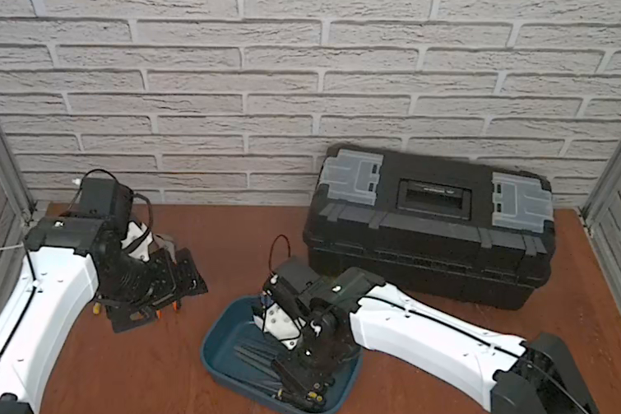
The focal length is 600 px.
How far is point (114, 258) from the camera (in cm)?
64.3
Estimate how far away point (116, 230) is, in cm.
69.9
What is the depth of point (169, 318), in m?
1.062
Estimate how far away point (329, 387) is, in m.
0.968
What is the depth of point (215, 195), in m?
1.255
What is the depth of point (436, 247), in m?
0.982
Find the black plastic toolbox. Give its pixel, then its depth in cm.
(442, 229), 97.2 cm
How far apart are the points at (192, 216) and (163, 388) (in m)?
0.388
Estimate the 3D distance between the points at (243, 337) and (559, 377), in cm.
58.0
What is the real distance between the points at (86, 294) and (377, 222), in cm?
53.5
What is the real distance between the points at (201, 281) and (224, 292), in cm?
32.9
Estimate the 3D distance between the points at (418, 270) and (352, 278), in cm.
34.2
